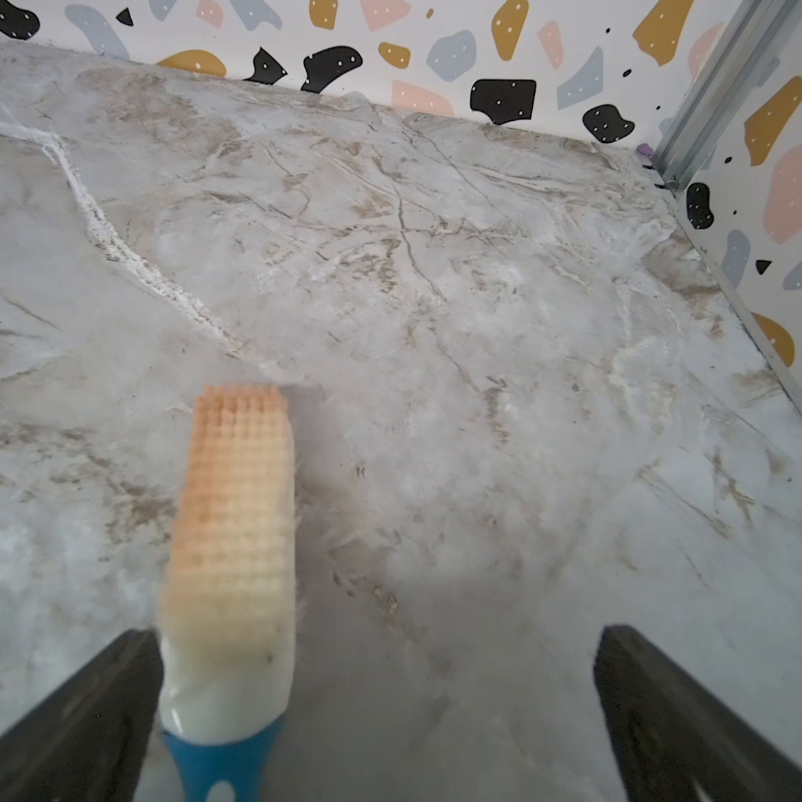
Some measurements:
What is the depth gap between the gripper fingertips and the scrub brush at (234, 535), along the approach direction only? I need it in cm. Around 3.3 cm
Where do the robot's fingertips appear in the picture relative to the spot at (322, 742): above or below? Above
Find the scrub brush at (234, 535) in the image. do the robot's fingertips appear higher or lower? Lower
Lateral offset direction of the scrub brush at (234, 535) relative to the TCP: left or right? Left
